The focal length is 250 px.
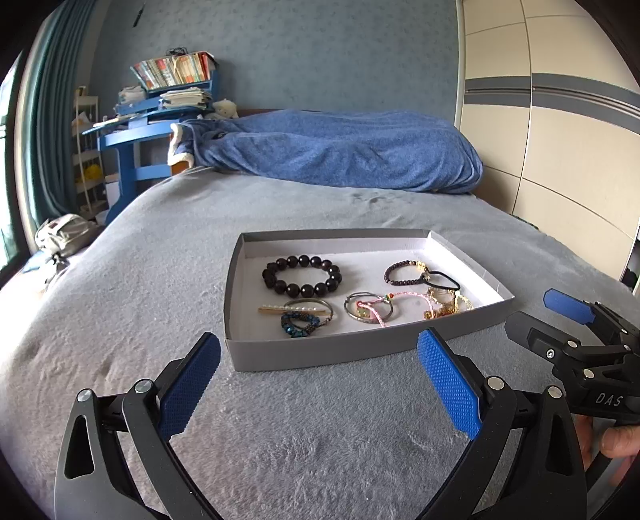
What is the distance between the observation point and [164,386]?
63 millimetres

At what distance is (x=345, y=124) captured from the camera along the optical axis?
1050 mm

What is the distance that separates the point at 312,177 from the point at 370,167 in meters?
0.237

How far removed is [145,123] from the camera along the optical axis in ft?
3.157

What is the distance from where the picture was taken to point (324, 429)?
0.133 metres

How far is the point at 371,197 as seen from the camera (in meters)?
0.728

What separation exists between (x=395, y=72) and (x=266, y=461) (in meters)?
2.154

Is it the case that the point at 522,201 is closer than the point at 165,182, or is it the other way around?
the point at 165,182

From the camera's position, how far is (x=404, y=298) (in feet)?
0.873

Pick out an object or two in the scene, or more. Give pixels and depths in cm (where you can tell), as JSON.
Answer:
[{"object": "pearl hair clip", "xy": [292, 309], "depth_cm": 23.2}, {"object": "black bead bracelet", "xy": [302, 275]}, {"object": "blue blanket", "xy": [340, 150], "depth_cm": 91.4}, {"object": "bag", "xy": [64, 236]}, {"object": "black hair tie", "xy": [442, 280]}, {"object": "shallow grey tray", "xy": [320, 352], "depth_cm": 16.8}]

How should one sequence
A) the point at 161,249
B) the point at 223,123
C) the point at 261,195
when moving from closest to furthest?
1. the point at 161,249
2. the point at 261,195
3. the point at 223,123

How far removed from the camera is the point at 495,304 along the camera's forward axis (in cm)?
20.1

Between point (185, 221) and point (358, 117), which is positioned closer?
point (185, 221)

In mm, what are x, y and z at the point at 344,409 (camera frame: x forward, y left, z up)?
(147, -16, -99)

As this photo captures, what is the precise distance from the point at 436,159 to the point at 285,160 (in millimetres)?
635

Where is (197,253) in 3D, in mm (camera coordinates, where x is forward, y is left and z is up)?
(322, 175, 15)

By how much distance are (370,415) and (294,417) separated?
5.1 centimetres

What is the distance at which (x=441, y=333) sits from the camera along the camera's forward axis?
19.5 cm
